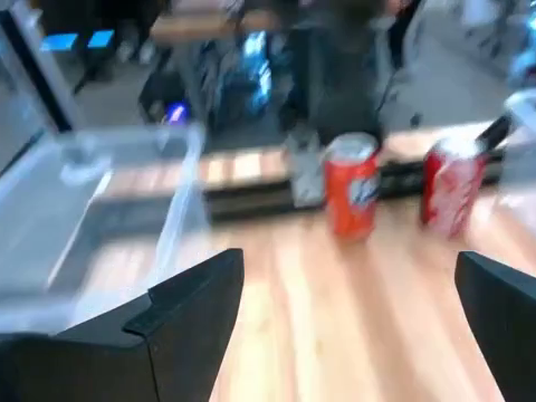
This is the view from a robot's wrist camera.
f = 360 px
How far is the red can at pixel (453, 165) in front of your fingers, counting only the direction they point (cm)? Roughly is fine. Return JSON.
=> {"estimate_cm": 30}
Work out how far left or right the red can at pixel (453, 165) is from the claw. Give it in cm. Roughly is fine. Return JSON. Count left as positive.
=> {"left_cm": -14}
